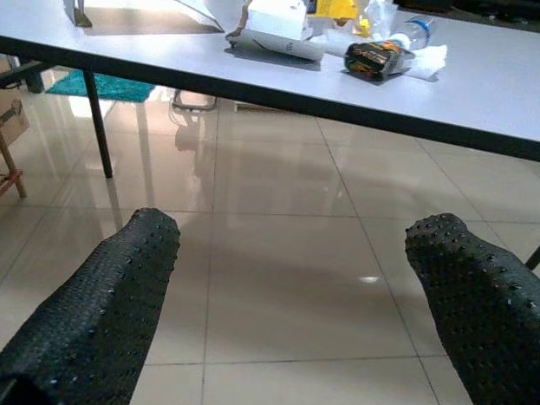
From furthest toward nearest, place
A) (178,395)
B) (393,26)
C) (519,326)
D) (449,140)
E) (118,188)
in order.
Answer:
(118,188), (178,395), (393,26), (449,140), (519,326)

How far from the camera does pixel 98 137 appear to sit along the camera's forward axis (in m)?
1.18

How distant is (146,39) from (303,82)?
208mm

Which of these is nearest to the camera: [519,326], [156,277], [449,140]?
[519,326]

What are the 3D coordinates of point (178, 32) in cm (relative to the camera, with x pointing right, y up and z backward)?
(-11.9, 22.3, -45.9)

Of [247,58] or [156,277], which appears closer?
[156,277]

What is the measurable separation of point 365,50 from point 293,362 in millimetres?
698

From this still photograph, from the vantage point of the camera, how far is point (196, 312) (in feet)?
2.94

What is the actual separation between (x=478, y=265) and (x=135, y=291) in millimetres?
73

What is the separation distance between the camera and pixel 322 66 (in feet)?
1.36

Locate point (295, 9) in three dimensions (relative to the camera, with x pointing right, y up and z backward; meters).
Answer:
(0.028, 0.212, -0.385)

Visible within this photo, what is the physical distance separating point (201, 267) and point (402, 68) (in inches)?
30.22

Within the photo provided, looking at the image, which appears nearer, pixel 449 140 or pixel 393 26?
pixel 449 140

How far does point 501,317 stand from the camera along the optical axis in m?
0.07

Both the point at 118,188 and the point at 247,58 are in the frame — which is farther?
the point at 118,188

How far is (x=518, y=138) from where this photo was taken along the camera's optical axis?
32.4 centimetres

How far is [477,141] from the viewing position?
1.113ft

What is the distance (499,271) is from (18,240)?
1.23m

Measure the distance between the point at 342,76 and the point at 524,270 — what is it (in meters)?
0.36

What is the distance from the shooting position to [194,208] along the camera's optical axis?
1.20 meters

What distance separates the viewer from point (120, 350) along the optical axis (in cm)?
6.6

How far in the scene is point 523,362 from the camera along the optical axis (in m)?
0.06

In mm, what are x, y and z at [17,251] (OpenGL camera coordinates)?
(-708, -139, -986)
